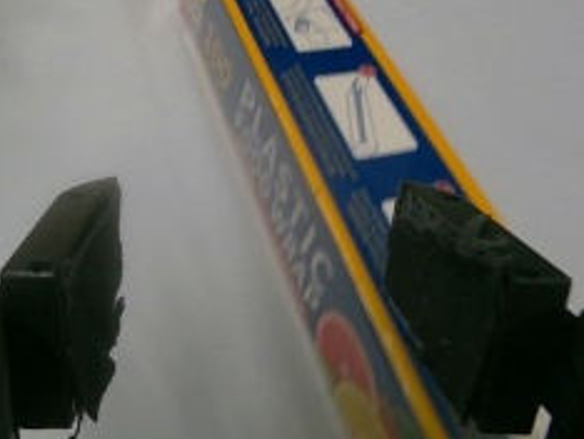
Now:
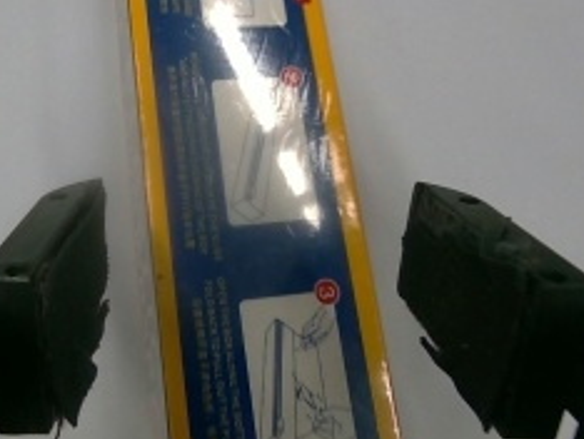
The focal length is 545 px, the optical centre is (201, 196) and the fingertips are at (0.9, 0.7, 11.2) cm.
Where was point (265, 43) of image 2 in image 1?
[341, 55]
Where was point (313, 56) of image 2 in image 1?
[376, 58]
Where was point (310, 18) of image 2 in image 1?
[367, 40]
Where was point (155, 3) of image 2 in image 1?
[261, 42]
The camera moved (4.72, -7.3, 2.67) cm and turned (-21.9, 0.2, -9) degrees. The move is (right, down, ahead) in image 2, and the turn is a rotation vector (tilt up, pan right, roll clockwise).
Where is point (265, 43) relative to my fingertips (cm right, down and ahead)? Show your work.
Match in image 1: (341, 55)
Lens distortion: small
With the camera's turn undone = (341, 55) rotated by (21.9, -0.2, 9) degrees = (408, -173)
Parallax in y = -173 − 43 = -216 px
Pixels from centre = -173 − 196 = -369 px
Depth = (focal length × move down − pixels from centre × move ahead) ÷ parallax = (545 × (-7.3) − (-369) × 2.67) ÷ (-216) = (-3978.5 − (-985.23)) ÷ (-216) = -2993.27 ÷ (-216) = 13.9 cm
Right of the camera = (x − centre x) × depth ÷ focal length = (265 − 201) × 13.9 ÷ 545 = 1.6 cm
Down from the camera = (y − centre y) × depth ÷ focal length = (43 − 196) × 13.9 ÷ 545 = -3.9 cm
From the fingertips = (right, down, depth) − fingertips = (1.6, -3.9, 13.9) − (0.9, 0.7, 11.2) = (0.7, -4.6, 2.7) cm
Between the fingers? no
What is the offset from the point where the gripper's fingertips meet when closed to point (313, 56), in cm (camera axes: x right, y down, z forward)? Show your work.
Match in image 1: (376, 58)
Lens distortion: small
With the camera's turn undone = (376, 58) rotated by (21.9, -0.2, 9) degrees = (448, -162)
Parallax in y = -162 − 56 = -218 px
Pixels from centre = -162 − 196 = -358 px
Depth = (focal length × move down − pixels from centre × move ahead) ÷ parallax = (545 × (-7.3) − (-358) × 2.67) ÷ (-218) = (-3978.5 − (-955.86)) ÷ (-218) = -3022.64 ÷ (-218) = 13.9 cm
Right of the camera = (x − centre x) × depth ÷ focal length = (313 − 201) × 13.9 ÷ 545 = 2.9 cm
Down from the camera = (y − centre y) × depth ÷ focal length = (56 − 196) × 13.9 ÷ 545 = -3.6 cm
From the fingertips = (right, down, depth) − fingertips = (2.9, -3.6, 13.9) − (0.9, 0.7, 11.2) = (2.0, -4.3, 2.7) cm
Between the fingers? no
